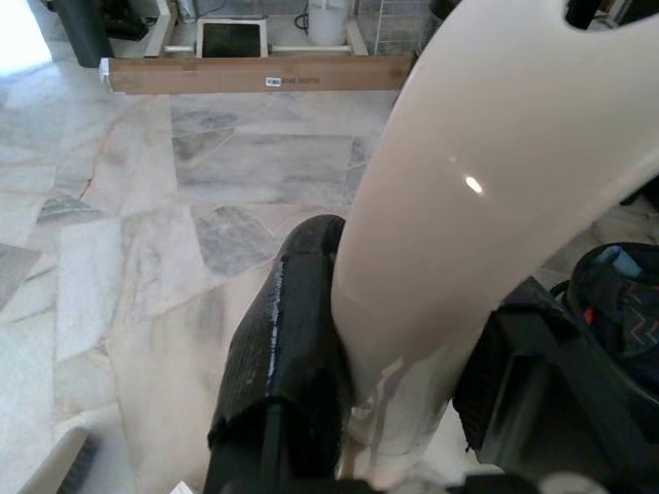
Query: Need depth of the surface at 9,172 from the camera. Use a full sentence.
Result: The range from the camera to the surface at 9,172 is 108.8 cm.
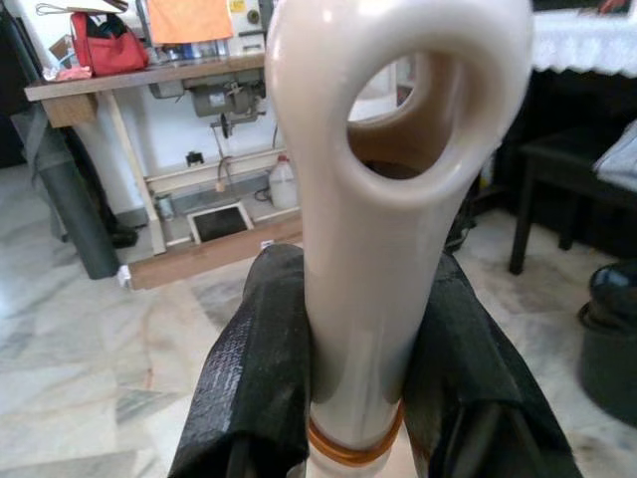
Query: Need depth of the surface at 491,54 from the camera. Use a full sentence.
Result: The range from the camera to the surface at 491,54 is 6.1 cm.
